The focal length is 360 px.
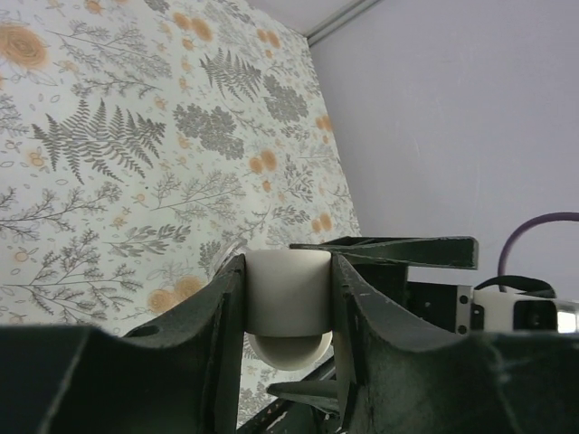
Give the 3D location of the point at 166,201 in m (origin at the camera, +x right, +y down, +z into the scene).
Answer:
(-0.161, -0.021, 0.442)

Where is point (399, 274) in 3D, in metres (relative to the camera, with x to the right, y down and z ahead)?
(0.073, 0.040, 0.248)

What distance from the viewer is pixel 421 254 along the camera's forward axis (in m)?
0.237

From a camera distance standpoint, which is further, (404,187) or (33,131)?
(404,187)

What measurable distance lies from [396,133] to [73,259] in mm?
703

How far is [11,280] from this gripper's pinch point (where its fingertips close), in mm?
287

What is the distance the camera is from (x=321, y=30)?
88.8cm

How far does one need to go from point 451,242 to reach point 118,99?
0.405 metres

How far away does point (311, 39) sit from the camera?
90.3 centimetres

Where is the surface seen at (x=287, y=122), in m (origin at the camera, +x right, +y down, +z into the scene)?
(-0.015, -0.191, 0.709)

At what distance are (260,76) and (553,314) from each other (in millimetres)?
611

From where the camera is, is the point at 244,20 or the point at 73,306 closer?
the point at 73,306

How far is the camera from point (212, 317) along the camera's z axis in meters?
0.084

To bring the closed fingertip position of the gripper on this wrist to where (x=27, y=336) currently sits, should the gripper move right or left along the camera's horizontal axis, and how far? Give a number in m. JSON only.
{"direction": "left", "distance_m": 0.023}

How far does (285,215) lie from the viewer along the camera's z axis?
2.057 ft

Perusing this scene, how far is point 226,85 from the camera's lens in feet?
1.942

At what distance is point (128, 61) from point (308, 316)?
0.457 meters

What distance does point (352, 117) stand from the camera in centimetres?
88.1

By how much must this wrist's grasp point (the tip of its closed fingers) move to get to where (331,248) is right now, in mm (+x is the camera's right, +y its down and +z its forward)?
(26, 0, 87)

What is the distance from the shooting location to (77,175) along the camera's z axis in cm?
36.6

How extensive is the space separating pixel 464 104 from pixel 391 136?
0.167m

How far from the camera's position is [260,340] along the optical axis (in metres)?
0.135

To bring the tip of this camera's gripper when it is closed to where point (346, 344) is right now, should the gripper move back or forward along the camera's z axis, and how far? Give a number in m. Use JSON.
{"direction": "back", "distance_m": 0.050}

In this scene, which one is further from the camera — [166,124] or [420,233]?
[420,233]

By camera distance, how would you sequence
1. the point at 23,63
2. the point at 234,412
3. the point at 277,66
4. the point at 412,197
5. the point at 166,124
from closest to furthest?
the point at 234,412 < the point at 23,63 < the point at 166,124 < the point at 277,66 < the point at 412,197

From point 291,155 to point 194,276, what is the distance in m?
0.333

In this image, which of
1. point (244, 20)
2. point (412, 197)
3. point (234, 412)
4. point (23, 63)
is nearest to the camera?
point (234, 412)
